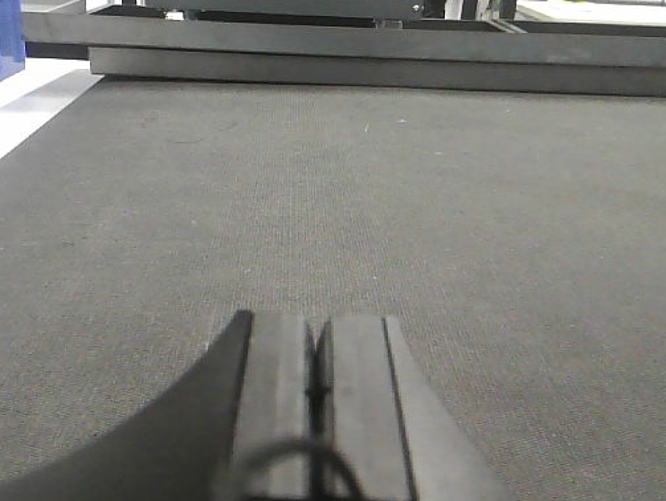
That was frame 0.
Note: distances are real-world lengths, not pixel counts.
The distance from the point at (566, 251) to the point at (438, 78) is 54 cm.
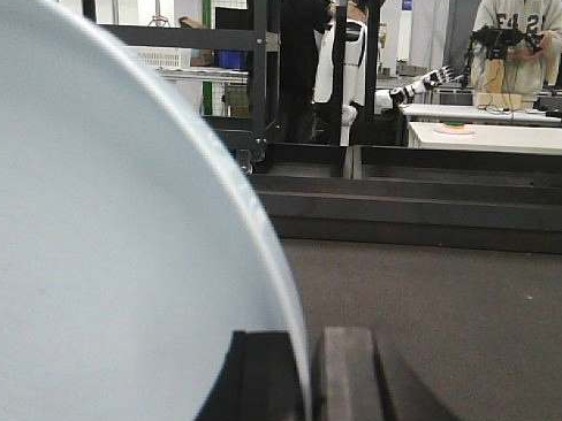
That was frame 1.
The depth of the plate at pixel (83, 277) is 15 cm.
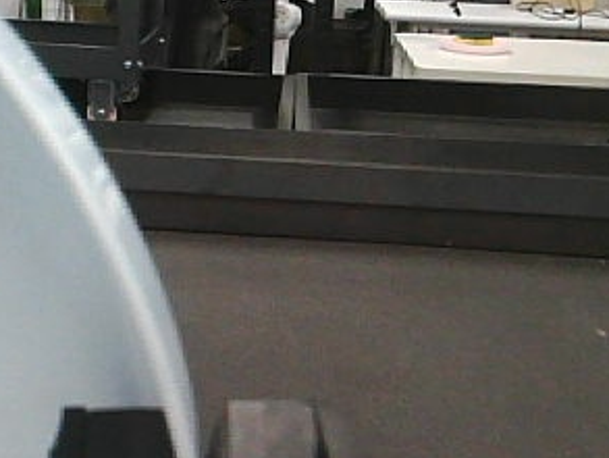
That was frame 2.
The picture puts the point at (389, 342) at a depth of 84 cm.
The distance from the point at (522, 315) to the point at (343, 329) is 16 cm.
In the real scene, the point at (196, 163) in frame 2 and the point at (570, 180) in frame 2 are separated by 37 cm, point to point.
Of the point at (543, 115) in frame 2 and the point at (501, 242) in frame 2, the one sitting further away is the point at (543, 115) in frame 2.
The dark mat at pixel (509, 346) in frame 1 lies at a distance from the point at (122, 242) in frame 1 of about 64 cm.
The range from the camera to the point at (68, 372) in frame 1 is 15 cm.
